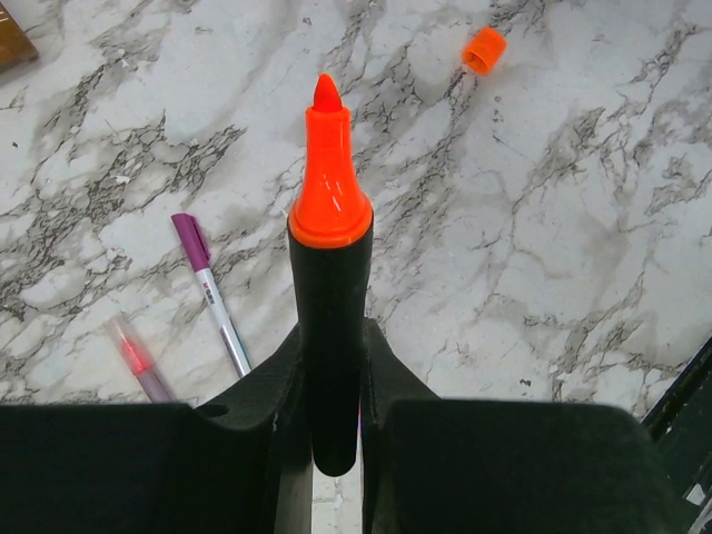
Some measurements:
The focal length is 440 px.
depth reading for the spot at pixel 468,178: 0.347 metres
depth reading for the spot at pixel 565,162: 0.365 metres
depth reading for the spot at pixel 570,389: 0.339 metres
